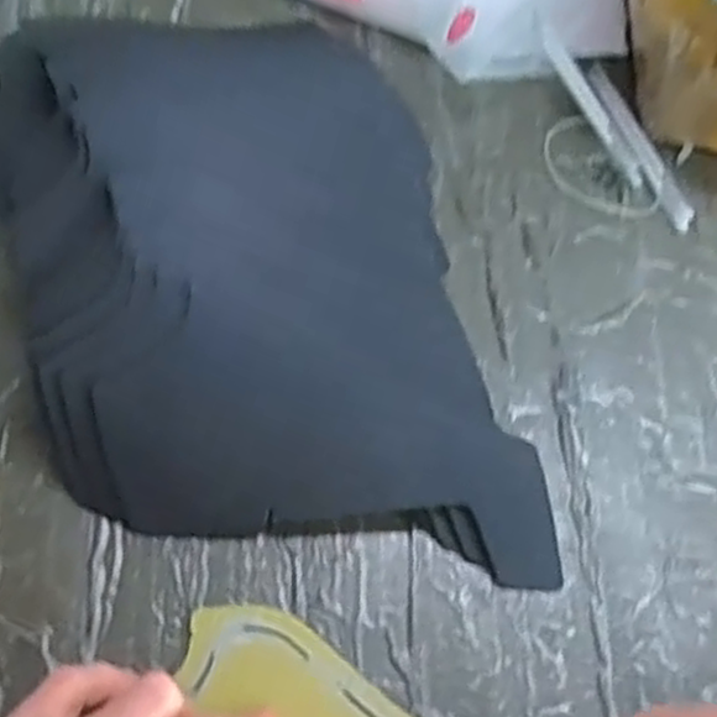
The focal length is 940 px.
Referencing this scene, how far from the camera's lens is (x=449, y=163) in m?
0.504

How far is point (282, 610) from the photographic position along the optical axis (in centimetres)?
37.5

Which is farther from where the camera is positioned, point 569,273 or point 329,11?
point 329,11

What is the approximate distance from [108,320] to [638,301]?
25.6 centimetres

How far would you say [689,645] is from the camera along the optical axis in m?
0.387

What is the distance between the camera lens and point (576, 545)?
15.93 inches

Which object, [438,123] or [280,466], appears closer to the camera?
[280,466]

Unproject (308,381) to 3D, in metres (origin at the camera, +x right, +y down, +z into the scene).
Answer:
(-0.021, 0.010, 0.400)

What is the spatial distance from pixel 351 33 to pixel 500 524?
294mm

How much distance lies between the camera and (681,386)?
0.451 m

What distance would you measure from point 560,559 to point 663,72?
0.262 meters

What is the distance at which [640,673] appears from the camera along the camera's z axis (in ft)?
1.248

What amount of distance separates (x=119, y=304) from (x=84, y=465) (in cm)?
6.8

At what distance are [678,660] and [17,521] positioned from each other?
273 millimetres

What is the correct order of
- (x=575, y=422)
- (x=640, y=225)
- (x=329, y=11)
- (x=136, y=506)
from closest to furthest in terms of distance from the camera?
(x=136, y=506) < (x=575, y=422) < (x=640, y=225) < (x=329, y=11)

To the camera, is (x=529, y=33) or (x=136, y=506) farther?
(x=529, y=33)

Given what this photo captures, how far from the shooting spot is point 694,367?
0.458 meters

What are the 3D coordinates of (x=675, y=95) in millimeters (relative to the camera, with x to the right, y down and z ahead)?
(162, -135, 503)

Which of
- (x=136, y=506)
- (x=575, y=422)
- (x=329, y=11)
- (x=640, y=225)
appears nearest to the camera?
(x=136, y=506)

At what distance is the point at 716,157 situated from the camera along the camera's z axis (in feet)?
1.726

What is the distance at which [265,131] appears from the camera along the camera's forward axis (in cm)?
44.8

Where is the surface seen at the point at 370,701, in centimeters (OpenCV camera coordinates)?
(0.4, 13.1, 35.9)

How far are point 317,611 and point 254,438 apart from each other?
7.5 cm
